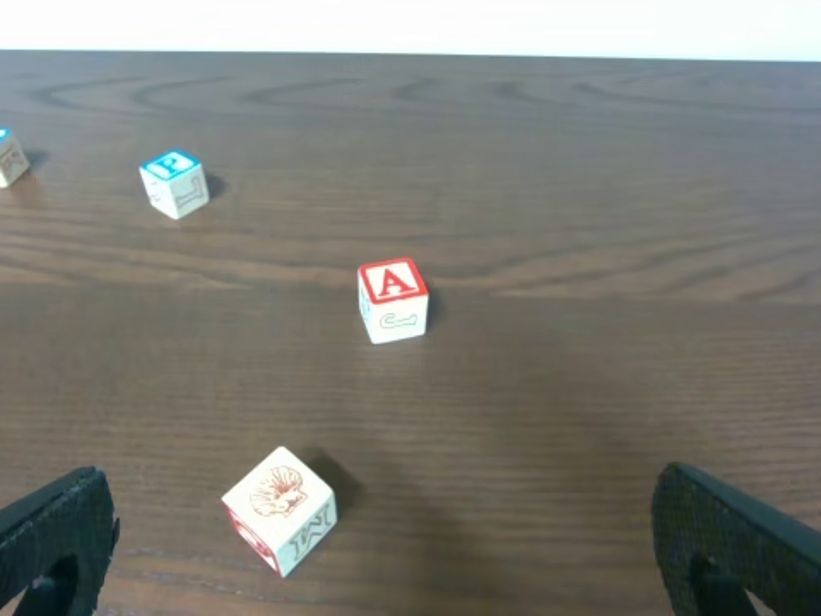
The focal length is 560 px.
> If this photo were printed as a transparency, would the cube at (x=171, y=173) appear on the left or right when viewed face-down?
Right.
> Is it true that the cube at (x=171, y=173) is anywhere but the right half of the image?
Yes.
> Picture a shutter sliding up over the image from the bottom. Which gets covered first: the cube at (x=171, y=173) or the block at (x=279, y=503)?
The block.
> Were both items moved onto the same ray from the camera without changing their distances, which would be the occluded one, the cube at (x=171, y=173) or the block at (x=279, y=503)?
The cube.
